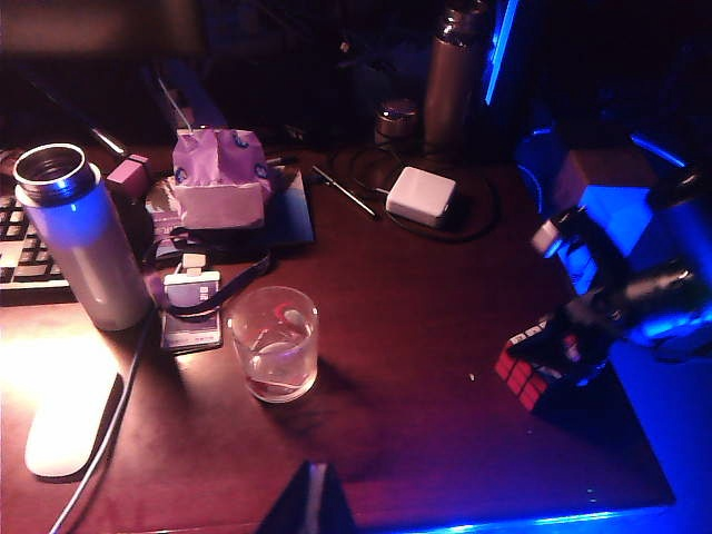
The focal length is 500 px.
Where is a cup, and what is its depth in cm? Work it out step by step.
Location: (273, 322)
Edge pixels: (273, 286), (273, 402)
Span in pixels = 402 - 286 = 116 px
Actual span ≈ 11.3 cm
Depth = focal length × actual span / span in pixels = 500 × 11.3 / 116 = 48.7 cm
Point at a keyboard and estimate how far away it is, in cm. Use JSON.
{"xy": [28, 267], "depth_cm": 56.8}
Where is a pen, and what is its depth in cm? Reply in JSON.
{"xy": [332, 183], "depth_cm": 72.9}
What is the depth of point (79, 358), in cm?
52.3
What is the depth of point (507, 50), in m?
0.964
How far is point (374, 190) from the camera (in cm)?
72.0
